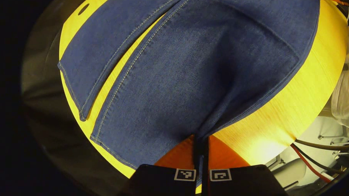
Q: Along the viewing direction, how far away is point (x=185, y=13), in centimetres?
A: Looks like 11.8 cm.
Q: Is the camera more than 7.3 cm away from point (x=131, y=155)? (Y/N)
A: Y.
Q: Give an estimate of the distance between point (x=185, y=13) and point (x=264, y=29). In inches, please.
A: That's roughly 3.9 in.
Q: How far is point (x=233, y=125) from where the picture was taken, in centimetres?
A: Looks like 11.8 cm.
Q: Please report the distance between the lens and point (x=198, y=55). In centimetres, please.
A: It's 11.8 cm away.
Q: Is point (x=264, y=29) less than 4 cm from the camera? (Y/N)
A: N.
